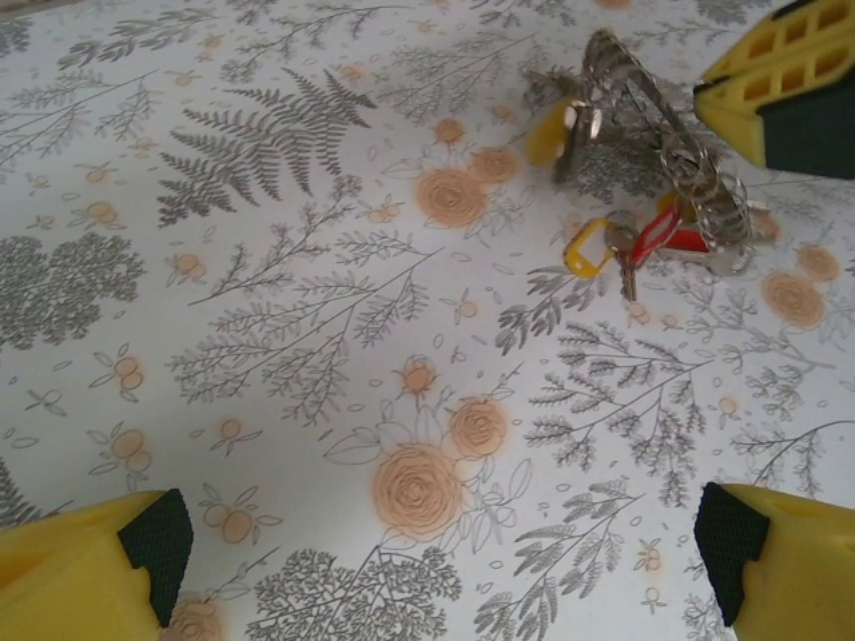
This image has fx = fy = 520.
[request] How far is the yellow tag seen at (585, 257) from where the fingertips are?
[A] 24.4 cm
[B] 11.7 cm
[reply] [A] 24.4 cm
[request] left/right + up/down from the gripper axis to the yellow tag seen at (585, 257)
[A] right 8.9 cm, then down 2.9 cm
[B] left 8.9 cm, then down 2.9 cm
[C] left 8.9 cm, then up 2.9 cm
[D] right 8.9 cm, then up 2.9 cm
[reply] [A] right 8.9 cm, then down 2.9 cm
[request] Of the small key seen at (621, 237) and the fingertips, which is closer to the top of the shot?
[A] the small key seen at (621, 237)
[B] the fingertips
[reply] [A] the small key seen at (621, 237)
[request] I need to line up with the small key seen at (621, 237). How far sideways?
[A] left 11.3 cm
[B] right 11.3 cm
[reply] [B] right 11.3 cm
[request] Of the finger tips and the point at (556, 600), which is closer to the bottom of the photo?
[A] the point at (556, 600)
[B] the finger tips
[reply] [A] the point at (556, 600)
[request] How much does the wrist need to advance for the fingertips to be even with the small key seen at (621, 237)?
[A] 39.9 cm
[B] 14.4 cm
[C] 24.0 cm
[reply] [C] 24.0 cm
